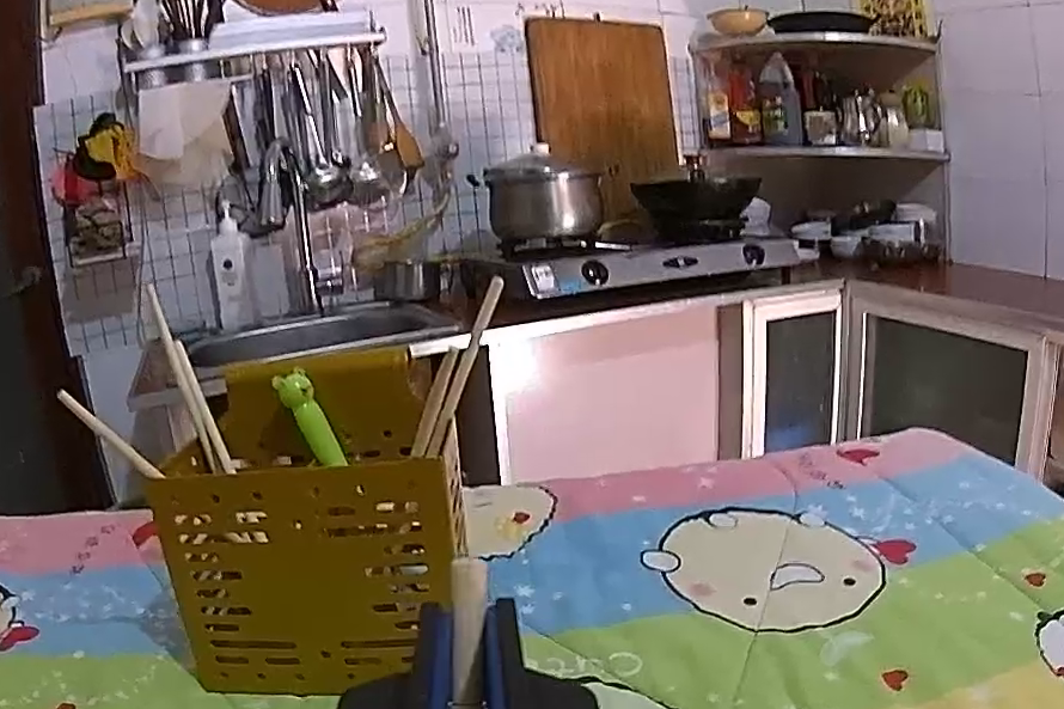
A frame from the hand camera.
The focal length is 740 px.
- would the green handle travel farther from the camera or closer to it on its way to the pot at <534, 196>?
= farther
- To drag the pot at <534, 196> across to the green handle, does it go up or down in the image?
= down
- Does the pot at <534, 196> have a width smaller than 420 millimeters? Yes or no?
= yes
- Which way, left or right, should the green handle be dragged across the image to reach the pot at <534, 196>?
= right
